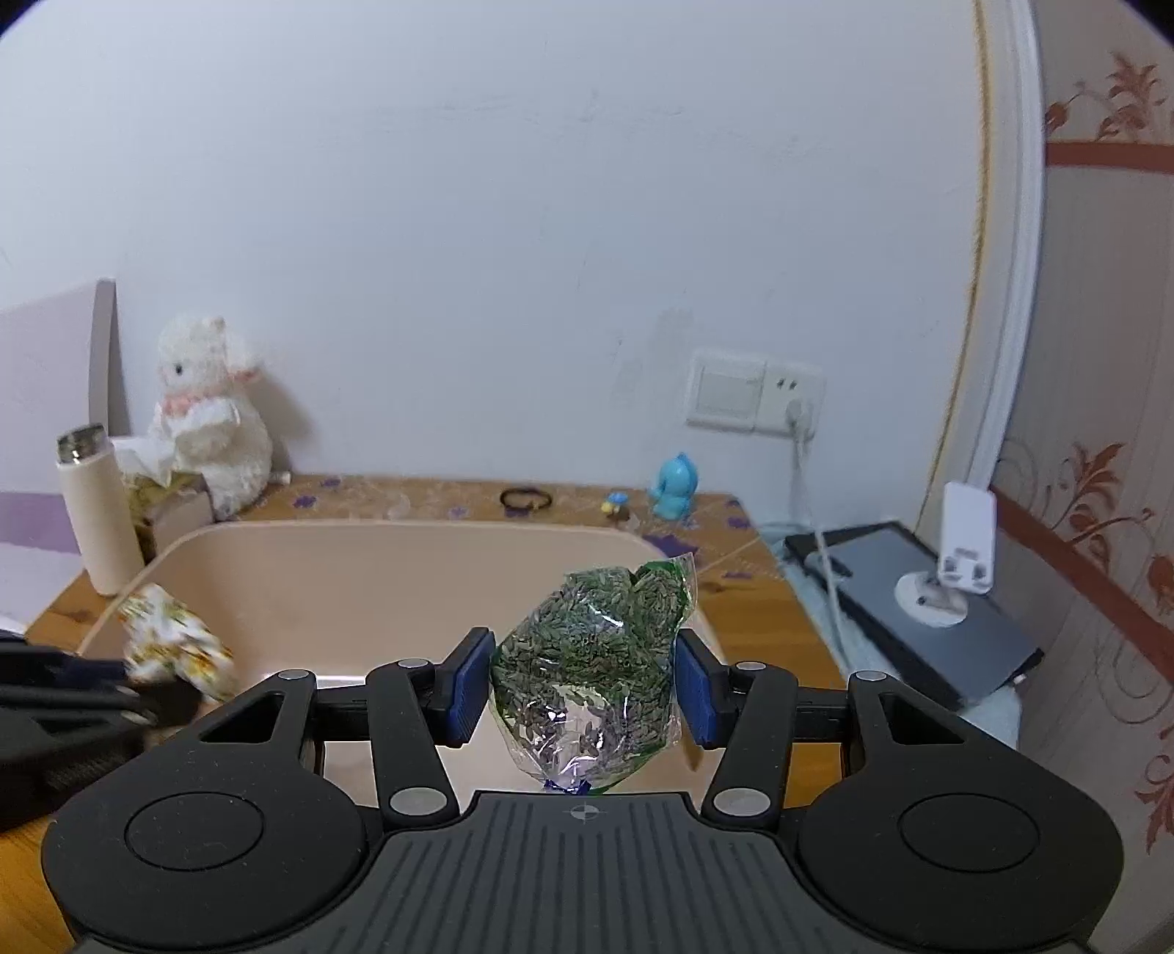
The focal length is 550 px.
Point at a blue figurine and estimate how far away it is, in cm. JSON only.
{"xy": [671, 489], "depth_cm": 59.6}
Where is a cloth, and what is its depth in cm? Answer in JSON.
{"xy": [176, 639], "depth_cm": 16.8}
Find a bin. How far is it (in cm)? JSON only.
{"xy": [367, 536], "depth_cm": 31.1}
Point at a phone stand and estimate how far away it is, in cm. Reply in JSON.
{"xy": [946, 617], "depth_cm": 51.7}
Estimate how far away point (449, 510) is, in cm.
58.9
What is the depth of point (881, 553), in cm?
63.1
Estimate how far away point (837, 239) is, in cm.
54.9
